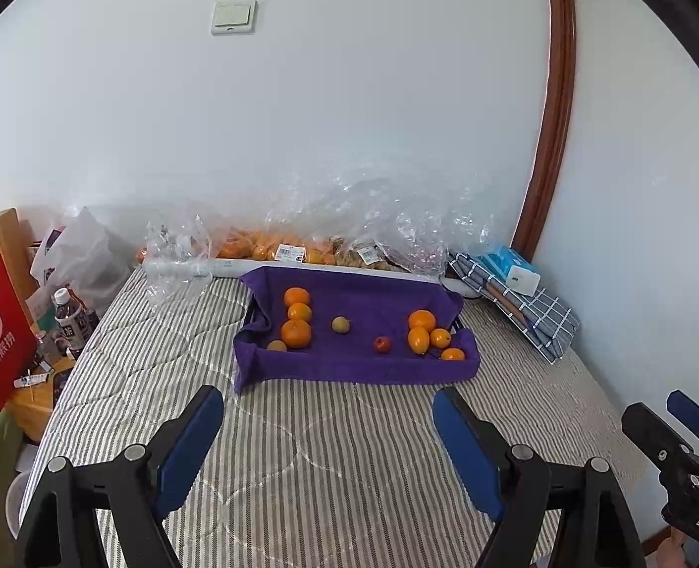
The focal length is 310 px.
<question>How far away does the purple towel at (358,370) sit from the point where this was shot? Roughly is fine. Write numbers in words.</question>
<answer>thirty-six centimetres</answer>
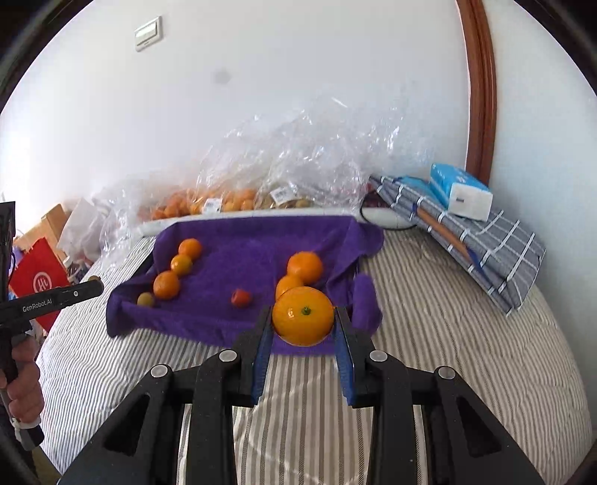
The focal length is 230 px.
<question>How far away does the spot at pixel (230,178) sit from the point where this was shot? Roughly is fine. Write numbers in words.</question>
<answer>forty-seven centimetres</answer>
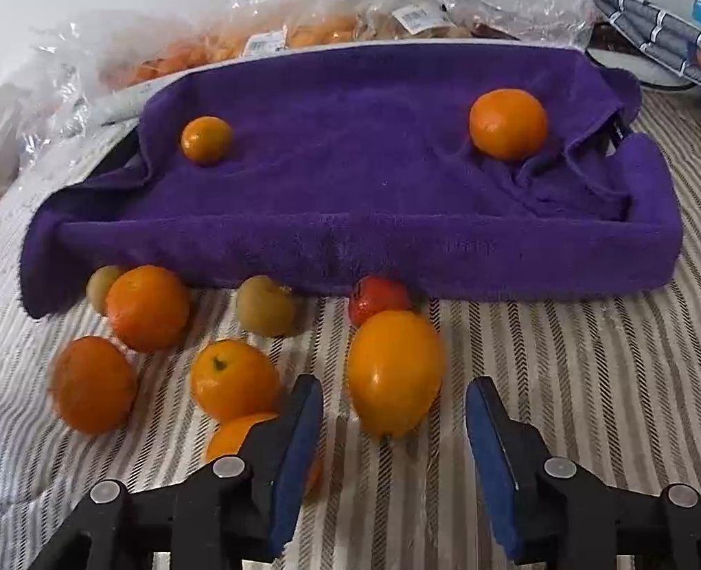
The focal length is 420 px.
<question>How far away does the spot at pixel (436,244) sit from the point where this was shot? Roughly is fine. Write numbers in words.</question>
<answer>fifteen centimetres</answer>
